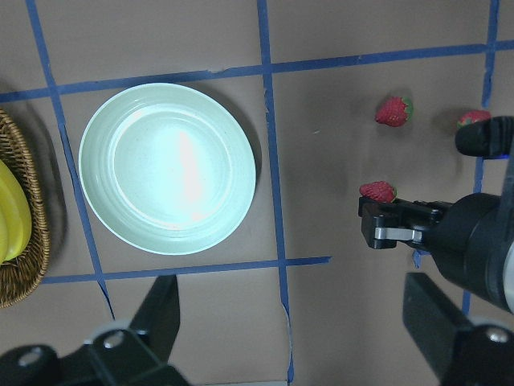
Query: the strawberry located at (397,110) broader than 1.5 centimeters
Answer yes or no.
Result: Yes
Query: Is the plate located at (166,164) small enough across to fit a 33 centimeters opening? Answer yes or no.
Result: Yes
